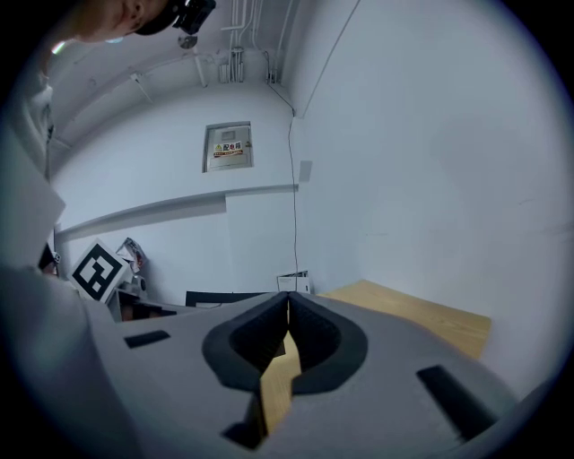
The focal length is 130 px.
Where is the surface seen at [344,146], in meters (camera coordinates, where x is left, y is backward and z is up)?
(-0.313, -0.654, 0.444)

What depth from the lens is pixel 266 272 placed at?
3.653 feet

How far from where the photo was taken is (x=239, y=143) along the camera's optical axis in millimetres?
1125

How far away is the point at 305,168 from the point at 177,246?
1361mm

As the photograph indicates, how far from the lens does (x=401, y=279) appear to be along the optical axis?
0.433 metres

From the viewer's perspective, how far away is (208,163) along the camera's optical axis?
41.82 inches

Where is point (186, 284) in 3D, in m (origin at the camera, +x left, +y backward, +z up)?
(0.944, -1.035, -0.542)

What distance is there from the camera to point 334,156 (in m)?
0.756

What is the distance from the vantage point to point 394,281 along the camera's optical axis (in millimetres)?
467

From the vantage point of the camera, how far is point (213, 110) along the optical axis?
1.057 metres

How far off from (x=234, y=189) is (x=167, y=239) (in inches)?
32.35

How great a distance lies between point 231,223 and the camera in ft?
3.527

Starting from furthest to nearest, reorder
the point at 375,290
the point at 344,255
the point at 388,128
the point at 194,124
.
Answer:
the point at 194,124, the point at 344,255, the point at 375,290, the point at 388,128

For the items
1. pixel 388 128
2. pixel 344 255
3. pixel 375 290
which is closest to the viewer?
pixel 388 128

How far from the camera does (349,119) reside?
1.852ft

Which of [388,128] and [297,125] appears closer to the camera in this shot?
[388,128]

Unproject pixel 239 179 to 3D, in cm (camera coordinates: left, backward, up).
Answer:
(41.0, -106.0, 39.2)

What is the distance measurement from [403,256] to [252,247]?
1.005 m

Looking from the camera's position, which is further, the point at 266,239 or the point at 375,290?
the point at 266,239

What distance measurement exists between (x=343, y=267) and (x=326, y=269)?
0.246 metres

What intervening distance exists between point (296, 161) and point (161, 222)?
4.567 ft

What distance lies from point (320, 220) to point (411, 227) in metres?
0.691

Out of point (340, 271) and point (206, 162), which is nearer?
point (340, 271)
